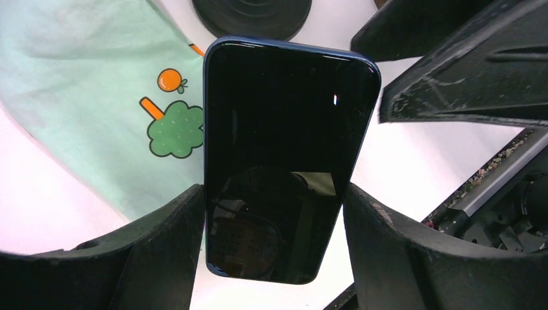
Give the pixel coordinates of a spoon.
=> Not in this picture.
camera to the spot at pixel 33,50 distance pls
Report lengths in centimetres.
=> 19.7 cm.
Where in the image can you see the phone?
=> 287,168
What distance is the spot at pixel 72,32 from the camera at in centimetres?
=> 19.7 cm.
